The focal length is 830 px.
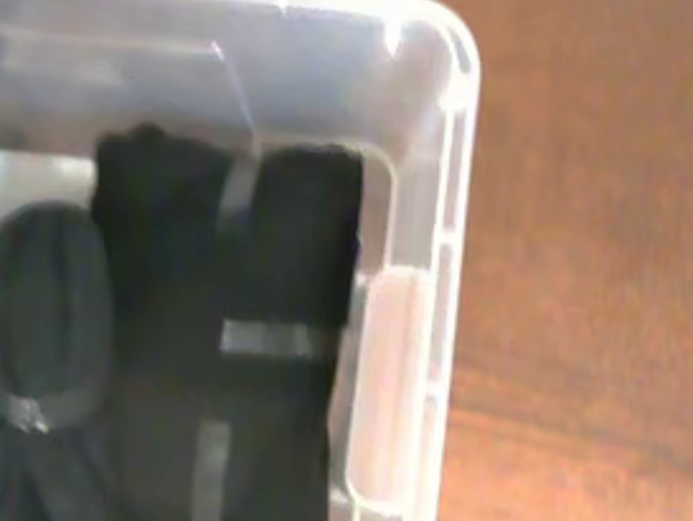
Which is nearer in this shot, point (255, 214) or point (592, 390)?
point (255, 214)

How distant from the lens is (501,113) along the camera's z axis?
454mm

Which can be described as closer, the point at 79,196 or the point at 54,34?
the point at 54,34

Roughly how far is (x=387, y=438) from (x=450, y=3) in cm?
26.9

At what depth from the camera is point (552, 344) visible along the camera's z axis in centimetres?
42.9

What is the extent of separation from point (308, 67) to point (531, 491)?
228 mm

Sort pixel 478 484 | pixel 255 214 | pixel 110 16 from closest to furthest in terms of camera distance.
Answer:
pixel 110 16 < pixel 255 214 < pixel 478 484

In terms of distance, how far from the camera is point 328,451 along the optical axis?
0.362m

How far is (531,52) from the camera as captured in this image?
46.2cm

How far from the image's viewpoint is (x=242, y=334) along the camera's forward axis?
0.352 metres

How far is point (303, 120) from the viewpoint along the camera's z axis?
401 millimetres

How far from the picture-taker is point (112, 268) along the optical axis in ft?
1.181

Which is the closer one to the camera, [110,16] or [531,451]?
[110,16]

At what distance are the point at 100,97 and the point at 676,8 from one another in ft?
1.053

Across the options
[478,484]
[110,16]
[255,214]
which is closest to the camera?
[110,16]

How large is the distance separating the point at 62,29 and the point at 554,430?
0.299 metres

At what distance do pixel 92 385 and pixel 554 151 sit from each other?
269mm

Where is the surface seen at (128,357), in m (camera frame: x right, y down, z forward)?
(-0.094, 0.041, 0.349)

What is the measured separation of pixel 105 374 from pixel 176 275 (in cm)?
5.4

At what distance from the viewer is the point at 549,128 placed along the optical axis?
453 millimetres

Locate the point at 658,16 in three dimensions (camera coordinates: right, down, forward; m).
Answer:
(0.173, -0.137, 0.469)

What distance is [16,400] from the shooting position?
316mm

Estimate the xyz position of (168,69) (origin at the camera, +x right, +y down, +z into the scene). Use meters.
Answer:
(-0.082, -0.087, 0.366)
